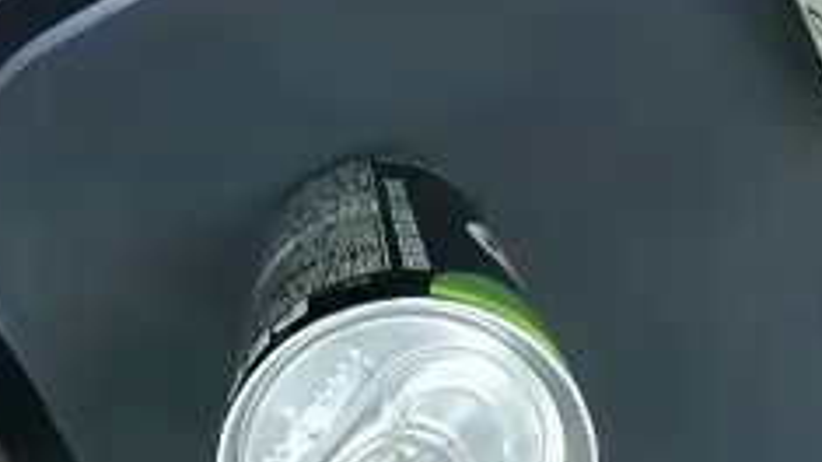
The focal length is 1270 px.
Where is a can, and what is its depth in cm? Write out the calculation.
Position in the image: (411, 449)
Opposite edges: (242, 370), (597, 452)
Apparent span = √((597 - 242)² + (452 - 370)²) = 364 px
Real span ≈ 4.9 cm
Distance = focal length · real span / apparent span = 1270 · 4.9 / 364 = 17.1 cm
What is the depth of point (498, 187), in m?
0.277
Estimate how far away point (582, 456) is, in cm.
16.9
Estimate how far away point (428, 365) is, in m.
0.166
